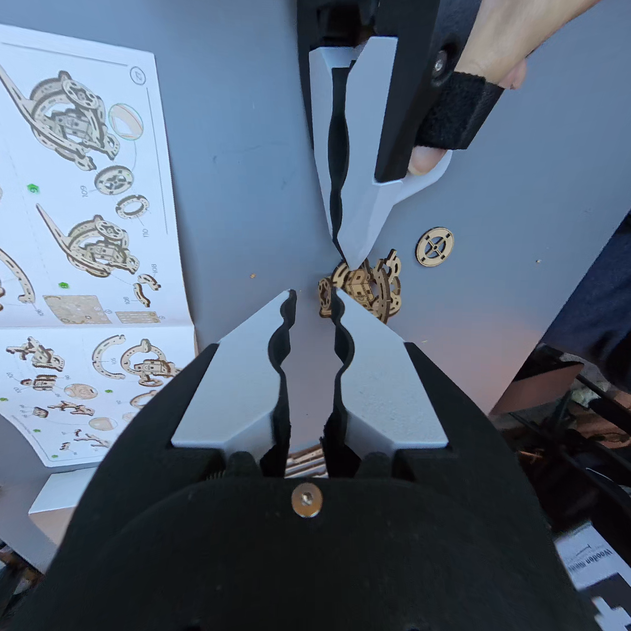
Compare the loose wooden wheel at [434, 246] with the model at [362, 290]: which one is closer to the camera? Comparing how far the loose wooden wheel at [434, 246] and the model at [362, 290] are from the camera, the nearer is the model.
Estimate the distance between the camera and the spot at pixel [64, 100]. The camera is separated from the spot at pixel [64, 100] by 12 centimeters.
The instruction booklet at [85, 239] is how far from the camera? The range from the camera to the instruction booklet at [85, 239] is 15 centimeters.
Please identify which of the spot at pixel [51, 402] and the spot at pixel [178, 409] is nearest the camera. Of the spot at pixel [51, 402] and the spot at pixel [178, 409], nearest the camera position is the spot at pixel [178, 409].
